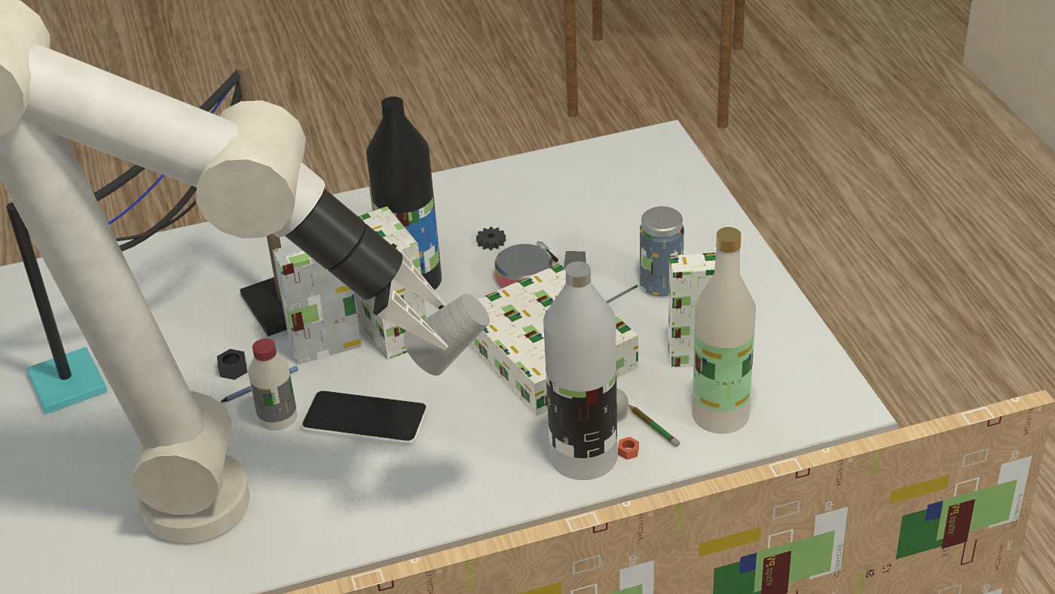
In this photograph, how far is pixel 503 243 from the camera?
2431 millimetres

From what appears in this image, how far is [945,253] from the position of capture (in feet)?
11.676

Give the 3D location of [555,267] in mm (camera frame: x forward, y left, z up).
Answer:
(2291, -39, 43)

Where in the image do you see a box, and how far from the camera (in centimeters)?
(315, 307), 219.4 centimeters

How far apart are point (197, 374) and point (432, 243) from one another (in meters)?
0.382

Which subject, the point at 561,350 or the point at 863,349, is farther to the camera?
the point at 863,349

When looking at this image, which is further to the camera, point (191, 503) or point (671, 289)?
point (671, 289)

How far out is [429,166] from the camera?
2239mm

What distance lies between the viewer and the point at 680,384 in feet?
7.144

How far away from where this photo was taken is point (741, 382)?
205.1cm

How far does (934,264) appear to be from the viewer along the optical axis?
353.2 centimetres

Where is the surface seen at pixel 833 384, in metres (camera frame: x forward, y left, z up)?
(2.165, -0.414, -0.118)

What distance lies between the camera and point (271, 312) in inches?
91.02

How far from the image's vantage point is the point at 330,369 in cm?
223.3

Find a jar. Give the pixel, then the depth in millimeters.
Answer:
[658, 246], 2261 millimeters

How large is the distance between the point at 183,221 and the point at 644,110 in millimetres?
1185

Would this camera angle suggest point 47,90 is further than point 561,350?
No

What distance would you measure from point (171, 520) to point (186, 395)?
0.173m

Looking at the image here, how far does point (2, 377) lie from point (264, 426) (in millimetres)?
405
